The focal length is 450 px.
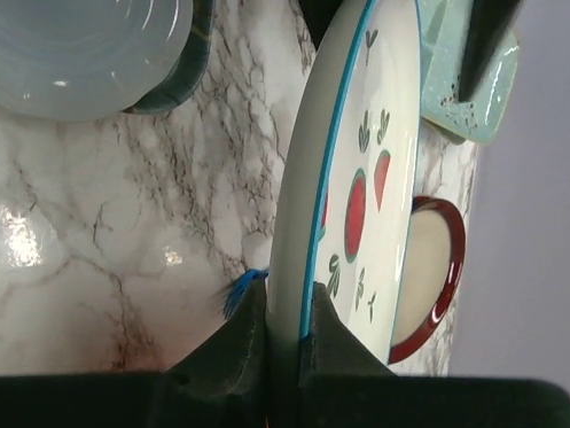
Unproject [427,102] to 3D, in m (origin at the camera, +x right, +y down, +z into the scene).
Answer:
(0.147, -0.115, 0.461)

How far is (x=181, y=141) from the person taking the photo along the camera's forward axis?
32.3 cm

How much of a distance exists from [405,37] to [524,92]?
1.512 ft

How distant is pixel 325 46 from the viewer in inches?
4.72

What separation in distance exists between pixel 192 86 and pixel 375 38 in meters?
0.15

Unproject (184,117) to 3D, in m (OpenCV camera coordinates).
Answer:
(-0.070, -0.067, 0.320)

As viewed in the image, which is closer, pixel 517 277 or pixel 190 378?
pixel 190 378

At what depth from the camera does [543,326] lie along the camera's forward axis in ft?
2.00

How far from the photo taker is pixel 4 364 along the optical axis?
0.916ft

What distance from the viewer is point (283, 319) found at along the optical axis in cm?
10.0

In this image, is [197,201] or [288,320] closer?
[288,320]

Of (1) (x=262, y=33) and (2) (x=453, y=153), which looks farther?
(2) (x=453, y=153)

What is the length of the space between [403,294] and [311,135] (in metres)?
0.46

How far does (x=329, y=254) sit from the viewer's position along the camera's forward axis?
16.5cm

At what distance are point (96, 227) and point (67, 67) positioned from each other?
0.330 ft

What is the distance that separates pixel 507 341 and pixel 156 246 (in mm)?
569

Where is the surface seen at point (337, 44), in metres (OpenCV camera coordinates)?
(0.014, -0.044, 0.118)

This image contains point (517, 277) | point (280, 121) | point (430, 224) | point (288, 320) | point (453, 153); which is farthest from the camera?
point (517, 277)

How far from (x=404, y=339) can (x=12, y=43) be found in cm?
49.3

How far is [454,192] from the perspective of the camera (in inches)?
23.81

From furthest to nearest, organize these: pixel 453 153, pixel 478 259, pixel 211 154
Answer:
1. pixel 478 259
2. pixel 453 153
3. pixel 211 154

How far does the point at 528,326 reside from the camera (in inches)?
24.75

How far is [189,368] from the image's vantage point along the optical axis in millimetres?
78
